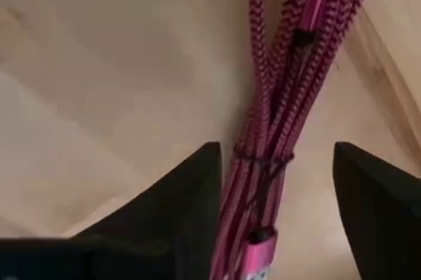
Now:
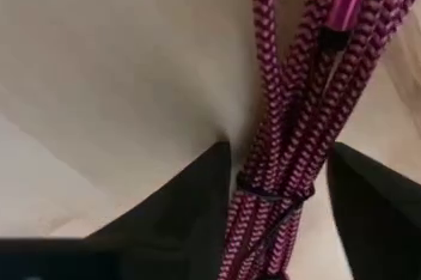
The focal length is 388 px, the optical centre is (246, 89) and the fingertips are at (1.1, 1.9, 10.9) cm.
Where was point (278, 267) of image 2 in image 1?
[268, 221]
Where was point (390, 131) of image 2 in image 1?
[358, 107]
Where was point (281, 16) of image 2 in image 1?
[271, 19]
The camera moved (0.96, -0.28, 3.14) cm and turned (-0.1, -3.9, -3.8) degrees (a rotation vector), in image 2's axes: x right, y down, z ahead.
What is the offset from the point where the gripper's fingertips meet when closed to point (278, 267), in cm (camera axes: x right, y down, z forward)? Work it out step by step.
Same point in image 1: (268, 221)
Lens distortion: small
Corrected for the turn = (268, 221) rotated by (0.1, 3.9, 3.8) degrees = (286, 223)
Disparity in y = 223 - 267 = -44 px
Pixels from centre = 223 - 89 = 134 px
Depth = (focal length · move down - pixels from centre · move ahead) / disparity = (388 · (-0.28) - 134 · 3.14) / (-44) = (-108.64 - 420.76) / (-44) = -529.4 / (-44) = 12.0 cm
Right of the camera = (x - centre x) · depth / focal length = (278 - 246) · 12.0 / 388 = 1.0 cm
Down from the camera = (y - centre y) · depth / focal length = (267 - 89) · 12.0 / 388 = 5.5 cm
From the fingertips = (right, down, depth) - fingertips = (1.0, 5.5, 12.0) - (1.1, 1.9, 10.9) = (-0.1, 3.6, 1.1) cm
Would closing now pinch that exact spot? no
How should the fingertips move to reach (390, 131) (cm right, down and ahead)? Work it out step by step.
Same point in image 1: (358, 107)
Lens distortion: small
Corrected for the turn = (358, 107) rotated by (0.1, 3.9, 3.8) degrees = (386, 115)
Disparity in y = 115 - 131 = -16 px
Pixels from centre = 115 - 89 = 26 px
Depth = (focal length · move down - pixels from centre · move ahead) / disparity = (388 · (-0.28) - 26 · 3.14) / (-16) = (-108.64 - 81.64) / (-16) = -190.28 / (-16) = 11.9 cm
Right of the camera = (x - centre x) · depth / focal length = (390 - 246) · 11.9 / 388 = 4.4 cm
Down from the camera = (y - centre y) · depth / focal length = (131 - 89) · 11.9 / 388 = 1.3 cm
From the fingertips = (right, down, depth) - fingertips = (4.4, 1.3, 11.9) - (1.1, 1.9, 10.9) = (3.3, -0.6, 1.0) cm
Would closing now pinch that exact spot? maybe
